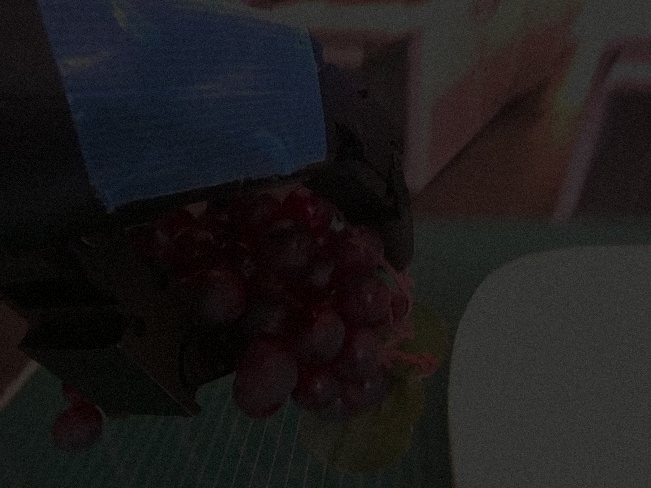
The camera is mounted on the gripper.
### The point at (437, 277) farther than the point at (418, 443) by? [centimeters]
10.7

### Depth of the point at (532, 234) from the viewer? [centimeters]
35.5

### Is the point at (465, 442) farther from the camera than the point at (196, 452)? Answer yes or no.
No

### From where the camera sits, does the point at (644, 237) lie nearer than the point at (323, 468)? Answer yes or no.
No

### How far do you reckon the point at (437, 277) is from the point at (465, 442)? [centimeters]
17.7

